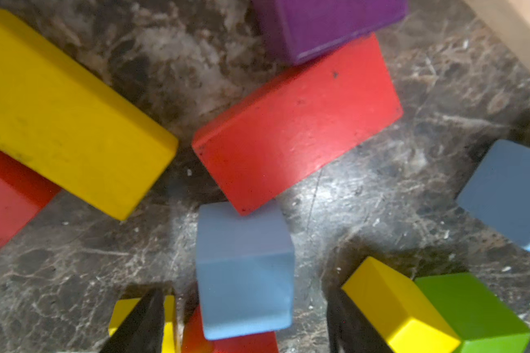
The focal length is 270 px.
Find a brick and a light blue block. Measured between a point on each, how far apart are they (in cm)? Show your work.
Brick: pixel (9, 87), depth: about 7.1 cm
Light blue block: pixel (243, 245), depth: about 8.4 cm
Gap across the image: about 7.4 cm
Depth gap = 8.4 - 7.1 = 1.3 cm
Distance = sqrt(gap across the image^2 + depth gap^2) = sqrt(7.4^2 + 1.3^2) = 7.5 cm
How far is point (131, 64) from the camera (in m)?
0.086
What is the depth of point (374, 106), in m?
0.083
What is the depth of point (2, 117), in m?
0.073
